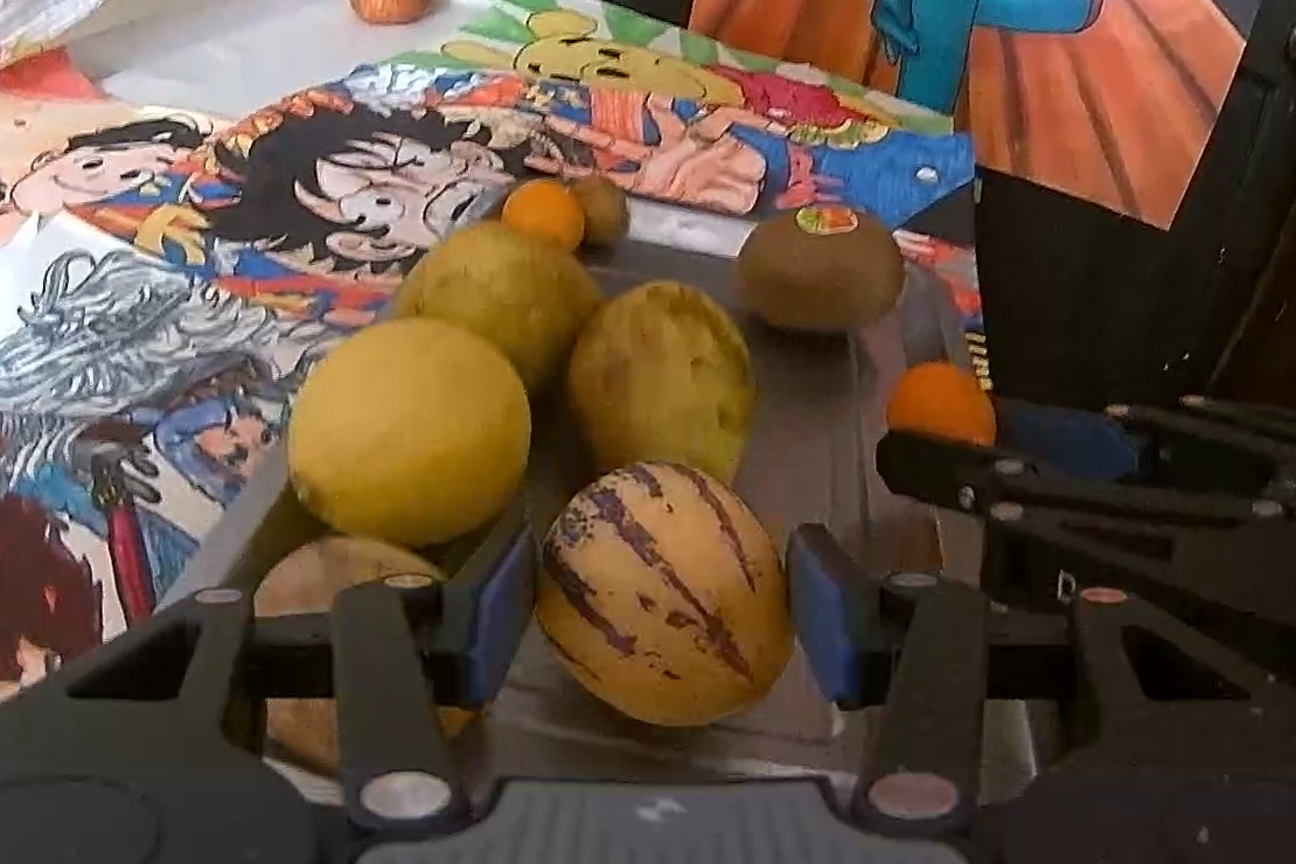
Question: Would a student be correct in claiming the camera is closer to the yellow melon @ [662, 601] than to the orange @ [941, 401]?
Answer: Yes

Question: If the yellow melon is towed to the right on screen, is it being pulled toward the orange @ [941, 401]?
Answer: Yes

Question: If things can only be pushed leftward in the camera's view, which of the orange @ [941, 401] or the yellow melon should be pushed to widen the gap between them?
Answer: The yellow melon

